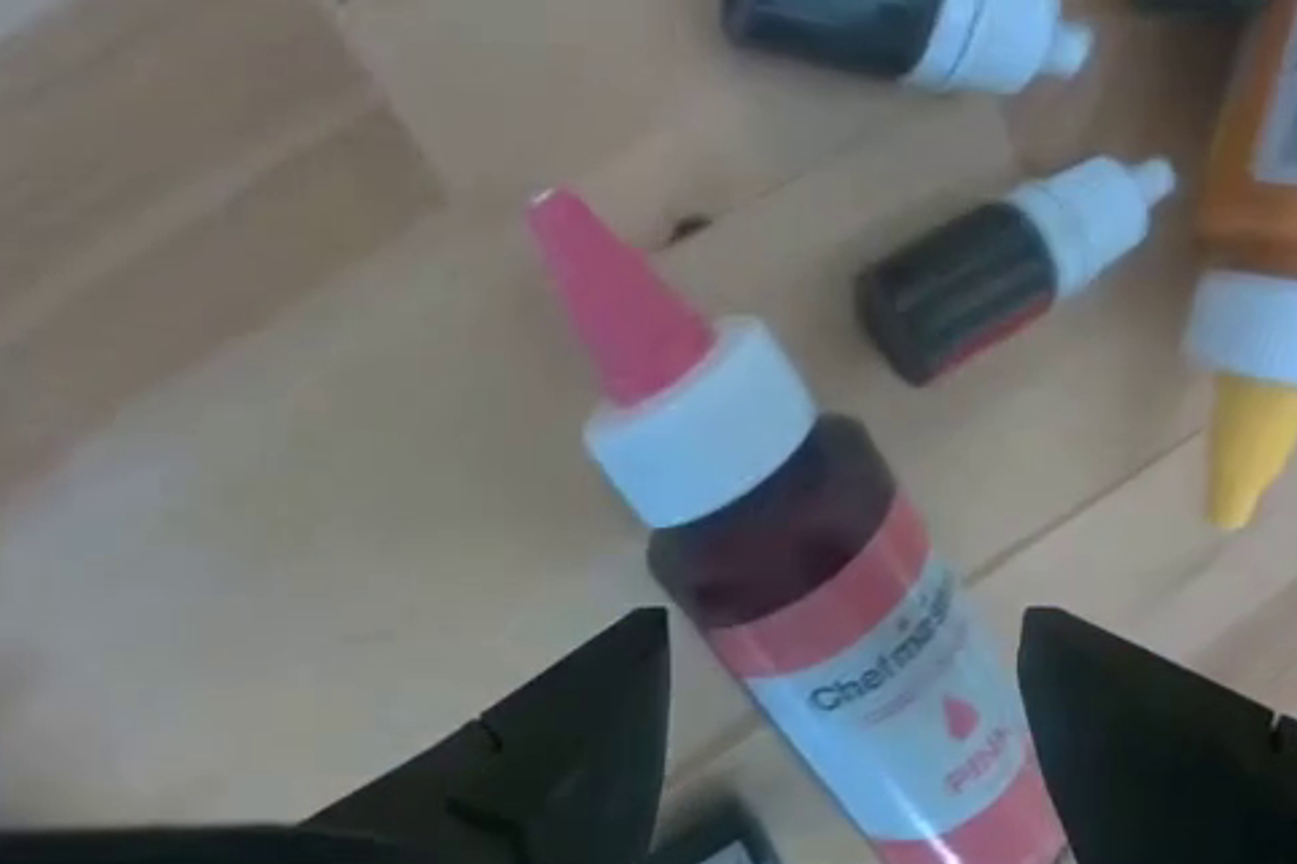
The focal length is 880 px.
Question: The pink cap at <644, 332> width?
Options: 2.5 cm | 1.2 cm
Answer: 1.2 cm

